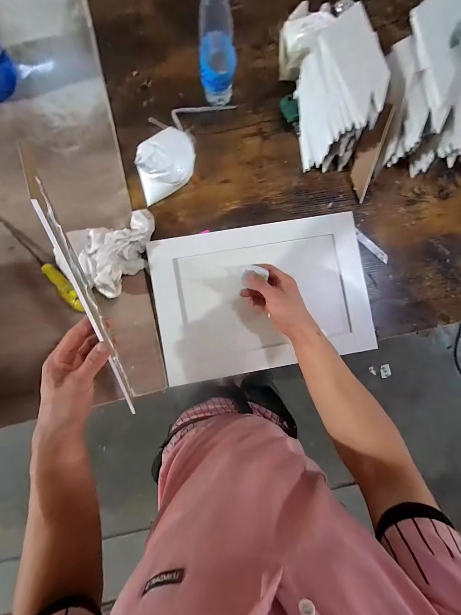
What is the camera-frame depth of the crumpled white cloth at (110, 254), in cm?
46.6
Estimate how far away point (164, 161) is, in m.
0.443
